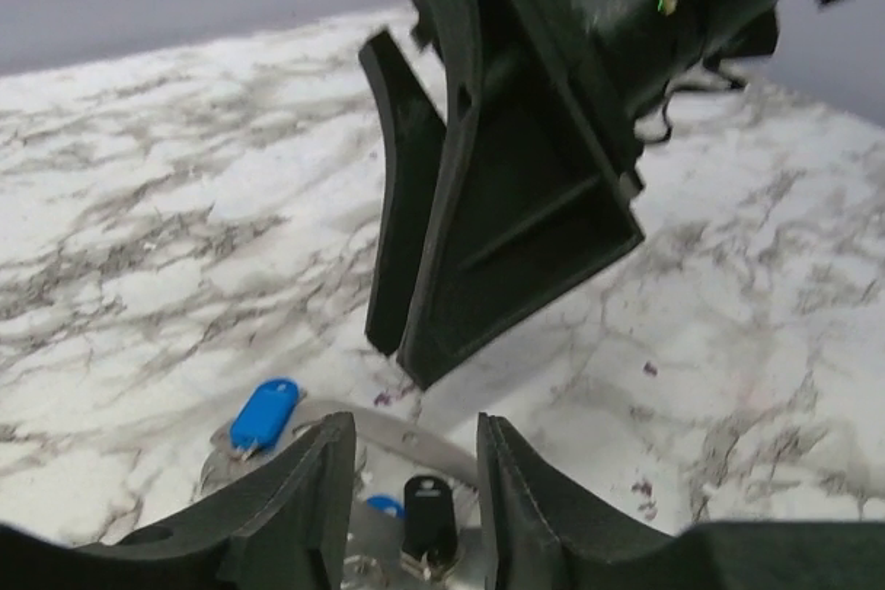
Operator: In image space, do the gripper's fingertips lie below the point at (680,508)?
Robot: No.
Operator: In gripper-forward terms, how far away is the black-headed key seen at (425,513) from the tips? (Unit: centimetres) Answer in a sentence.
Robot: The fingertips would draw even with the black-headed key seen at (425,513) after a forward move of 2.5 cm.
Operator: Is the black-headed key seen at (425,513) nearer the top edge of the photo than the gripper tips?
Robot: No.
